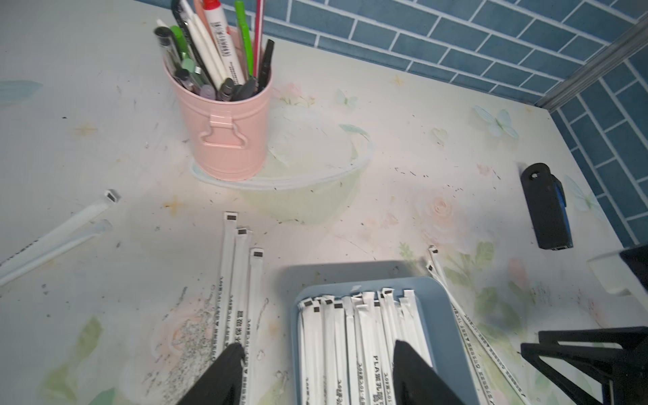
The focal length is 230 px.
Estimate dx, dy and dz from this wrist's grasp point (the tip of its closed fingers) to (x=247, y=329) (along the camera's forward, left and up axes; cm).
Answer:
(13.8, 7.1, -5.8)

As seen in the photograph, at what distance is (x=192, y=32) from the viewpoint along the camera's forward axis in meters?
0.198

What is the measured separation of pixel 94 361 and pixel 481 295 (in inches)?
17.99

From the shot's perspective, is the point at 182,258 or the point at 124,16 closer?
the point at 182,258

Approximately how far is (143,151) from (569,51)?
853 millimetres

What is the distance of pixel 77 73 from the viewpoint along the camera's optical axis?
0.943ft

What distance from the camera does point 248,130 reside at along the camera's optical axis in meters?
0.230

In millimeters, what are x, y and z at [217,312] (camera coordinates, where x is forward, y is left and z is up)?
(231, 100, -90)

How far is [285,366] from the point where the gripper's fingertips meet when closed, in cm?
16.7

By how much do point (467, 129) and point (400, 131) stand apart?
18.1 cm

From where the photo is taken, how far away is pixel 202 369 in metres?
0.213

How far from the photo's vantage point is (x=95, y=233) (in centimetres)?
22.9

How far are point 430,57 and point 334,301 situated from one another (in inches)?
21.13

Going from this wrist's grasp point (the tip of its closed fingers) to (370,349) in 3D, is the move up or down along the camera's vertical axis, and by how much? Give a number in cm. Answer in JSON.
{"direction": "down", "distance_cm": 8.6}

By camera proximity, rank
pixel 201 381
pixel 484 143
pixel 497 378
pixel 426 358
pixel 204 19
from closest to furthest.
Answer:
pixel 201 381
pixel 204 19
pixel 426 358
pixel 497 378
pixel 484 143

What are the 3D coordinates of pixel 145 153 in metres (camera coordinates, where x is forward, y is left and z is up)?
(0.272, 0.205, 0.071)

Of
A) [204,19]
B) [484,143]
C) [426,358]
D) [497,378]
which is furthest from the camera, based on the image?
[484,143]

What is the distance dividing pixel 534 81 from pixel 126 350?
2.988ft

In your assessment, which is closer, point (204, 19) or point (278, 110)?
point (204, 19)

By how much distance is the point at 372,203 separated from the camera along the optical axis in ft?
1.107

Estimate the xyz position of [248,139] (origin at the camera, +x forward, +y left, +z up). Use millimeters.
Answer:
(238, 72, 76)

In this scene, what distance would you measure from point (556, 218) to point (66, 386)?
67.1cm

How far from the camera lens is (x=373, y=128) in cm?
39.9

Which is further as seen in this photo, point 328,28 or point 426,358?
point 328,28

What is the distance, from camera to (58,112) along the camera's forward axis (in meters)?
0.264

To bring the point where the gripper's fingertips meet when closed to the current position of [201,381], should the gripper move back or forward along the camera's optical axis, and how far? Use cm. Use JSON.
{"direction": "back", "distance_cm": 2.2}

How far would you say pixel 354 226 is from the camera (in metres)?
0.314
